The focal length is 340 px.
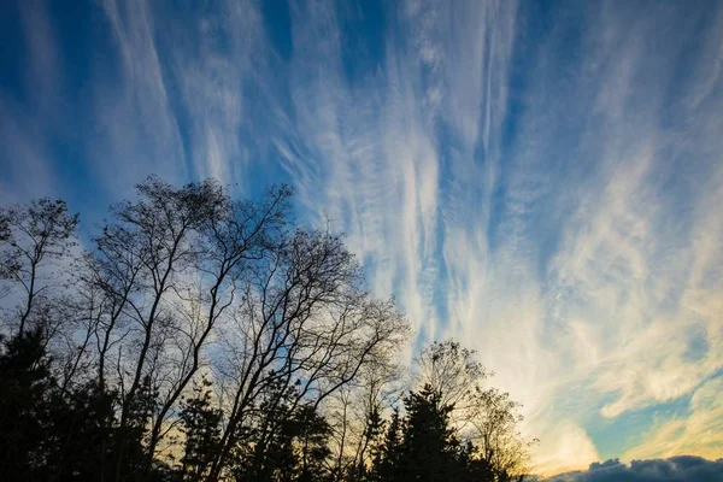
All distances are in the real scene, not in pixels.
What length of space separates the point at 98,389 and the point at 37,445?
31.5ft

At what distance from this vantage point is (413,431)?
99.3 feet

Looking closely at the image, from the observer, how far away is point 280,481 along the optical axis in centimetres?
3005

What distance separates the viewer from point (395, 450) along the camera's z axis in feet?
97.6

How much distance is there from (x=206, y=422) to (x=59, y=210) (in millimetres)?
15955

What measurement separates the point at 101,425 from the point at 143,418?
2.92 m

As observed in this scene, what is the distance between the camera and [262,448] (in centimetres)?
1332

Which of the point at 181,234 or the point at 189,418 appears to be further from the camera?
the point at 189,418

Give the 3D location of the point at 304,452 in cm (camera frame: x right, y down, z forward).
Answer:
(-458, 1694, 2739)

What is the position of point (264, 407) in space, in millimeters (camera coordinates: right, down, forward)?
(-3905, 6718, 13766)

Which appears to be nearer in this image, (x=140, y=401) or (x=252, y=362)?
(x=252, y=362)

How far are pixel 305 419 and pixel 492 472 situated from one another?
114 ft

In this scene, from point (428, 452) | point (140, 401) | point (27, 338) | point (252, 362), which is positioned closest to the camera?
point (252, 362)

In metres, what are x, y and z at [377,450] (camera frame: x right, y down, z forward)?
(1.51, 19.41, 31.75)

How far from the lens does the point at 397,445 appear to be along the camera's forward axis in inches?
1271

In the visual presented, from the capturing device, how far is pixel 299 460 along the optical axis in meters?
31.5

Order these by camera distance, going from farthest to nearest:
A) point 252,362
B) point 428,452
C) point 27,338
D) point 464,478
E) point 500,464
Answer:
1. point 500,464
2. point 464,478
3. point 428,452
4. point 27,338
5. point 252,362

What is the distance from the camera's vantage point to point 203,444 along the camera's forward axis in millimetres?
22047

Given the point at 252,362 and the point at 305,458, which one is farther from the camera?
the point at 305,458

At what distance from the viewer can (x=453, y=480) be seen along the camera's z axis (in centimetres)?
2561

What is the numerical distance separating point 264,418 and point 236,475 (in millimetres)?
13071

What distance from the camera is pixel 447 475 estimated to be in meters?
25.1

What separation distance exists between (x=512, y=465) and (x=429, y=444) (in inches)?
773
